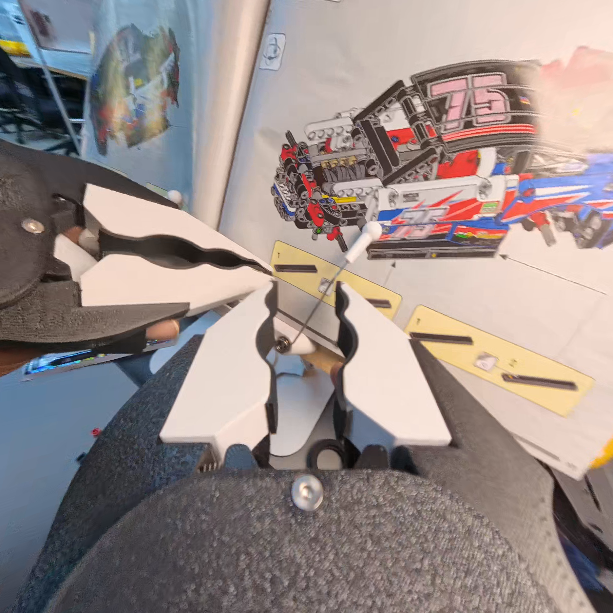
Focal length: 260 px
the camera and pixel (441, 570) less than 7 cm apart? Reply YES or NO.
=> YES
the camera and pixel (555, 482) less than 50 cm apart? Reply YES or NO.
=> YES
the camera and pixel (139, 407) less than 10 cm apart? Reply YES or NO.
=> YES
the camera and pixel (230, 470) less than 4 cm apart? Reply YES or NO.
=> NO
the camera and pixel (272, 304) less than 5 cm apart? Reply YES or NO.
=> NO
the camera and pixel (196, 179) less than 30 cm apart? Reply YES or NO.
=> YES
